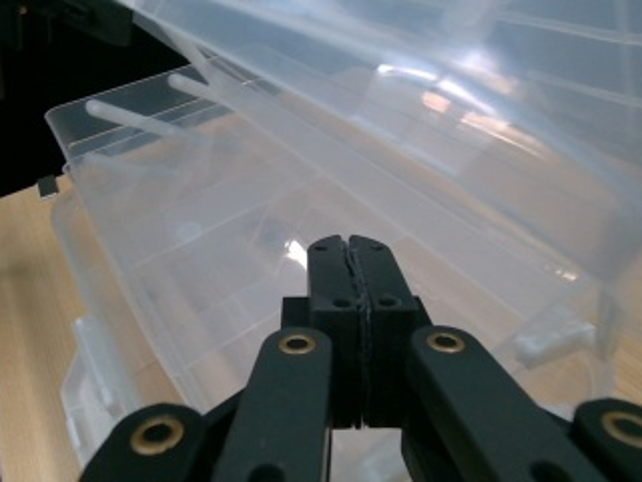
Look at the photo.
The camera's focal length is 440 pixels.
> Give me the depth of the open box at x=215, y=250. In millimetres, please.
295 millimetres
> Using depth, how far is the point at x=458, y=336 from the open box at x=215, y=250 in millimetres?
243 millimetres
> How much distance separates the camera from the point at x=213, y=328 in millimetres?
272 millimetres
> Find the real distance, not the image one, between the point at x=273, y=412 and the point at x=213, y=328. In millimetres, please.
228 millimetres
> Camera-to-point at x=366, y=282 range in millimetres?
85 millimetres
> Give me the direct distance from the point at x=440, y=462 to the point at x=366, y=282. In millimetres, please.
33 millimetres
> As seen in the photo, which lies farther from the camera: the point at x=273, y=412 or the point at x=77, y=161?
the point at x=77, y=161
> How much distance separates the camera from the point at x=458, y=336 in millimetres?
72 millimetres
